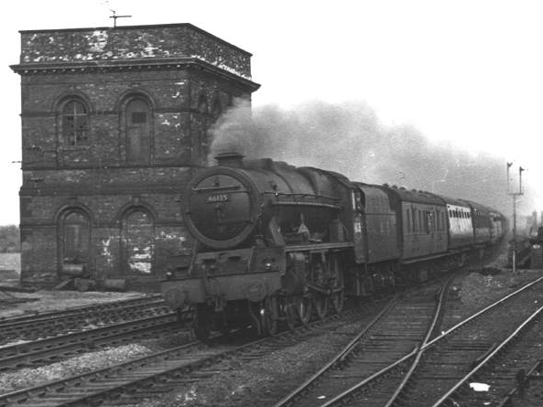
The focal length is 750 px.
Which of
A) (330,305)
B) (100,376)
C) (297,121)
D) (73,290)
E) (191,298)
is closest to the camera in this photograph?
(100,376)

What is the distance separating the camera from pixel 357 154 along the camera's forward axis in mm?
29305

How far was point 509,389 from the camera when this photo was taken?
997cm

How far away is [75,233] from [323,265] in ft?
46.4

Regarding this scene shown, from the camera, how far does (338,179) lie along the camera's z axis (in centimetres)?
1745

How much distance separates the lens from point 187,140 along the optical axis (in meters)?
26.9

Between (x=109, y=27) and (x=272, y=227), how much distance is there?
15.6 metres

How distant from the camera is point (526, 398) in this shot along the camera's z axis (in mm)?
9424

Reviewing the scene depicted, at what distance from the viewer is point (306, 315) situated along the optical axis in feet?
51.6

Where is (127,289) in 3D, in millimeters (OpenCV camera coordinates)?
(-5015, 3007, 26372)

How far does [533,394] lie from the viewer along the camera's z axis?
9.62m

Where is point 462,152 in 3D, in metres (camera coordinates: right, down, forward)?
(10.77, -2.89, 41.71)

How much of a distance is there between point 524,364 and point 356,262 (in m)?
6.27

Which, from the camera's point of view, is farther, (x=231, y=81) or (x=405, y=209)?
(x=231, y=81)

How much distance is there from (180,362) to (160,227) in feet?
49.0

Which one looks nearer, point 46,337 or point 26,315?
point 46,337

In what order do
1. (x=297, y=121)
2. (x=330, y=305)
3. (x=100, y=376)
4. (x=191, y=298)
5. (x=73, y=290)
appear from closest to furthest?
(x=100, y=376), (x=191, y=298), (x=330, y=305), (x=297, y=121), (x=73, y=290)

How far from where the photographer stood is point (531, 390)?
9.84 metres

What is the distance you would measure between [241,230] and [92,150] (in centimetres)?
1509

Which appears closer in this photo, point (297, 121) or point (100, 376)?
point (100, 376)

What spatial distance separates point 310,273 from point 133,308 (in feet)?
24.2

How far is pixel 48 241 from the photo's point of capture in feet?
90.1

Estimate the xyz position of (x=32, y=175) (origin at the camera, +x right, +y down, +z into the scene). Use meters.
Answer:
(-8.77, -1.04, 27.88)
